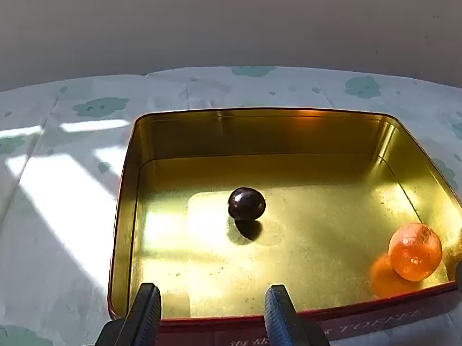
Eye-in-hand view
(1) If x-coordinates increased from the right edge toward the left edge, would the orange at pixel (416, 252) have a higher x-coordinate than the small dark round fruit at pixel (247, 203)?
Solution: no
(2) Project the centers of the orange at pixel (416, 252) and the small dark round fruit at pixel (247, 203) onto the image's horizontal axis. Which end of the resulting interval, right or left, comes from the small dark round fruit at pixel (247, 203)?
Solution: left
